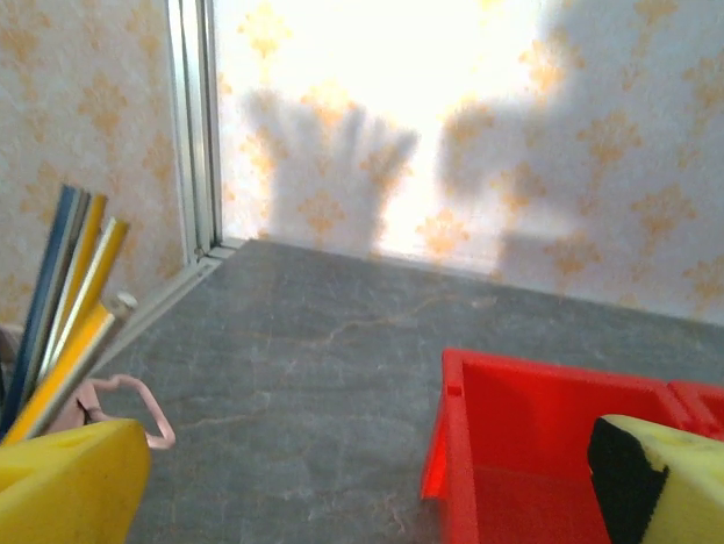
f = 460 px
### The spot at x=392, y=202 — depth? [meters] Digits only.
0.518

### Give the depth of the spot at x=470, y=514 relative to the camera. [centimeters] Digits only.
16.4

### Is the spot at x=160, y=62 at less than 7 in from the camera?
no

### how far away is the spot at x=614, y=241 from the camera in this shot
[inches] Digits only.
19.0

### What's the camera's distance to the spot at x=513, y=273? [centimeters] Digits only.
52.2

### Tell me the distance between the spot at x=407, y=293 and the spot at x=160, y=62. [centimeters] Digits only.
33.5

